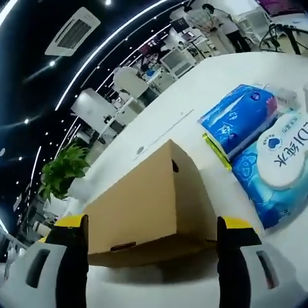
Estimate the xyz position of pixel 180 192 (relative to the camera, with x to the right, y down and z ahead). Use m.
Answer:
(0.023, 0.033, 0.113)

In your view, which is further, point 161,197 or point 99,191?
point 99,191

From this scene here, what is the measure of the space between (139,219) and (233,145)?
0.165m

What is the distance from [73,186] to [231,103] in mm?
757

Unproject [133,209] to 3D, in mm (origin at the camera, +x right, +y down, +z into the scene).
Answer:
(-21, 56, 126)

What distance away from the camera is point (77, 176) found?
62.7 centimetres

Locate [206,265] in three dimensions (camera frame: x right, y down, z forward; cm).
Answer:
(7.1, 14.6, 12.2)

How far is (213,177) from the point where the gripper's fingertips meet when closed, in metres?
0.131

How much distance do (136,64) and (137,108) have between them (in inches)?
135.36

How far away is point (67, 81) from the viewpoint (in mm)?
2988

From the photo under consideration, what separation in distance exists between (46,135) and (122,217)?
5.846 metres

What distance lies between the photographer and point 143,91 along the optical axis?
247.0 cm

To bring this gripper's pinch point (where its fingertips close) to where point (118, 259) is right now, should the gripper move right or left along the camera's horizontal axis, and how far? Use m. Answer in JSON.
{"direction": "left", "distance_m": 0.049}

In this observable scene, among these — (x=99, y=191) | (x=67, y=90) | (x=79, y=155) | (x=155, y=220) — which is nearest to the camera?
(x=155, y=220)

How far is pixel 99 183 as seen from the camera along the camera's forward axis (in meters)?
0.680

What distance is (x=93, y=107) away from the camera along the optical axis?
492.2 cm

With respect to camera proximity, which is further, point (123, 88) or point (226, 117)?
point (123, 88)

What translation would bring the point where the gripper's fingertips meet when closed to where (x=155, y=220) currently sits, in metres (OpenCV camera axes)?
(-0.005, -0.006, -0.032)

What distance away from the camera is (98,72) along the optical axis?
15.056ft

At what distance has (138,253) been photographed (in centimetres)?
10.4

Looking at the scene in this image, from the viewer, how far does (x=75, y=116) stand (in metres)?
4.967

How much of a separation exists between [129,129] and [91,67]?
4.617 metres

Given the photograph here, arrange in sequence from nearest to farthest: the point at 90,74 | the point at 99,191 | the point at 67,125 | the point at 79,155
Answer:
the point at 99,191
the point at 79,155
the point at 90,74
the point at 67,125

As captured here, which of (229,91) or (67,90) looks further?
(67,90)

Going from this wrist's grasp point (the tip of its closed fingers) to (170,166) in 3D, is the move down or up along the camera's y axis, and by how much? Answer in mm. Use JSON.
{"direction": "up", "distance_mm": 45}

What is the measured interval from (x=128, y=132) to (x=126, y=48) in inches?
237.70

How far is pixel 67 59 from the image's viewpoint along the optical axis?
2184 mm
